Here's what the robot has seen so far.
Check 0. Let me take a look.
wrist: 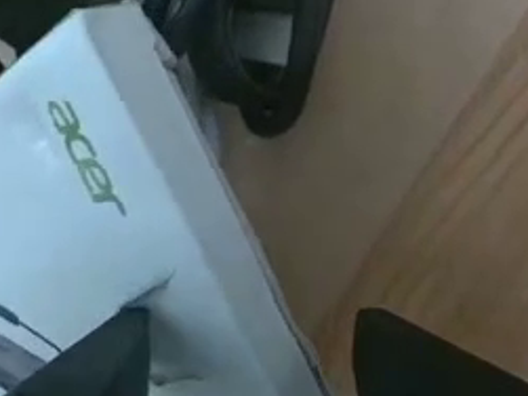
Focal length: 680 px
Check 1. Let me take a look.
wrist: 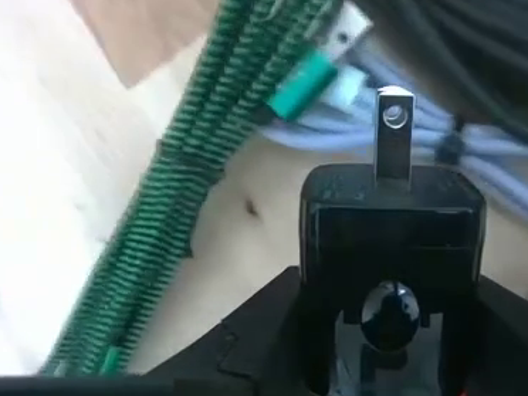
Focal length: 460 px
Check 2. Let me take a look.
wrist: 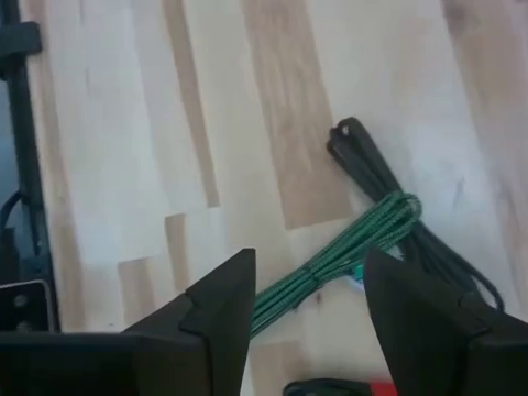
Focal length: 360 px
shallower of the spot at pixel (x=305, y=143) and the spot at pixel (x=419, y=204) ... The spot at pixel (x=419, y=204).
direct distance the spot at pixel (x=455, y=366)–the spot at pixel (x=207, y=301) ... 4.7 centimetres.
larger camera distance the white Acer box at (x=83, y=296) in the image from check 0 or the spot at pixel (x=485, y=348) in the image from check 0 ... The spot at pixel (x=485, y=348) in the image from check 0.
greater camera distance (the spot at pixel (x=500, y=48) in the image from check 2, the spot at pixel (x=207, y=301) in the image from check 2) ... The spot at pixel (x=500, y=48) in the image from check 2.
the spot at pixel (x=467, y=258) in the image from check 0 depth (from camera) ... 12.9 centimetres.
